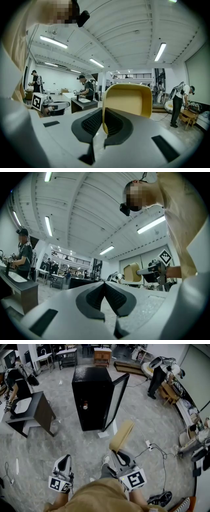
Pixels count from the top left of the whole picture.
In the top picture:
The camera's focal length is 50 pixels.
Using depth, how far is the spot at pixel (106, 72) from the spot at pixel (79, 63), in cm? 256.7
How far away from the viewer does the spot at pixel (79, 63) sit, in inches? 141.4
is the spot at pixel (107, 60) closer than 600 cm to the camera yes
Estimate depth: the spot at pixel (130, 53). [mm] 2087
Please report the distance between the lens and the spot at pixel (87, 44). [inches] 67.1
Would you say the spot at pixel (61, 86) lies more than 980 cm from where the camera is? no
